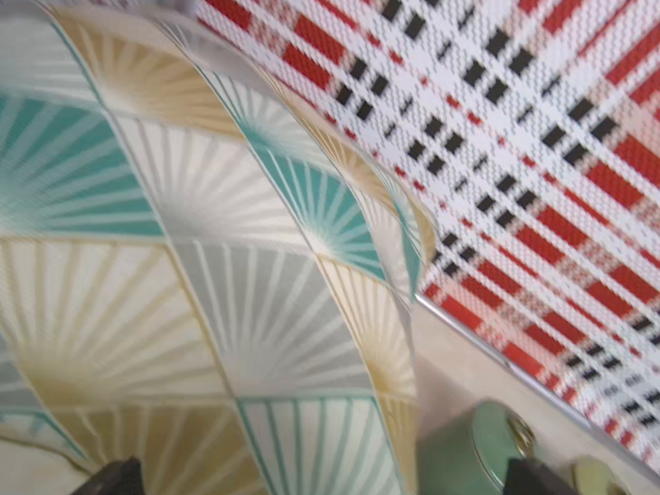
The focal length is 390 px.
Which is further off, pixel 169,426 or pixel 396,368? pixel 396,368
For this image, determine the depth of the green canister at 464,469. approximately 31.2 cm
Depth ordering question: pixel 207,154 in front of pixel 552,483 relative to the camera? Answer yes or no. no
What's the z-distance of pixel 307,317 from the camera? approximately 19.4 cm
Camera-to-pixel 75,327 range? approximately 15.8 cm
